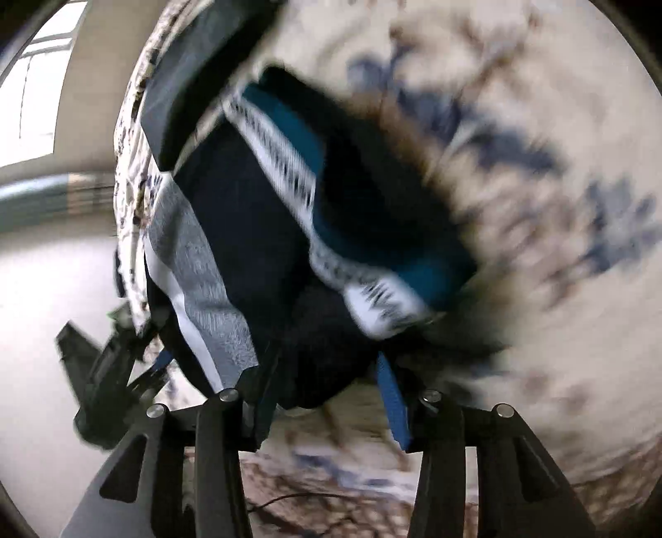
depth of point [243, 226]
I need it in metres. Point [243, 226] sits about 0.164 metres away.
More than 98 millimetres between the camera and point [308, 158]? Yep.
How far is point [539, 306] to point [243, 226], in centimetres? I get 20.3 centimetres.
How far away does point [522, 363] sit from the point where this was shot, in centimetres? 13.1 centimetres, roughly.
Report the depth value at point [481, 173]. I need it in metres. 0.129 metres or so.
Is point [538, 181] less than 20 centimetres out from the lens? Yep.
